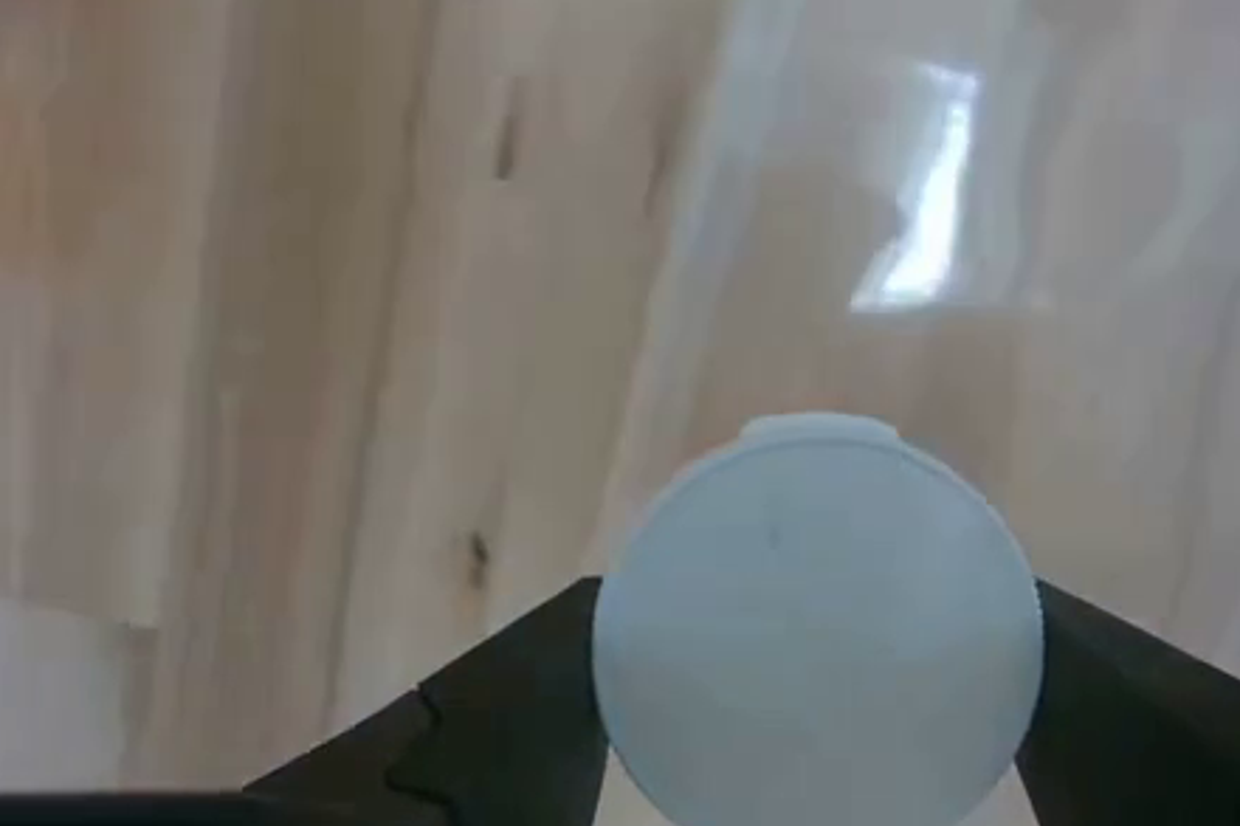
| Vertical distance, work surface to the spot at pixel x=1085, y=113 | 0 mm. |
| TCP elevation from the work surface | 66 mm. |
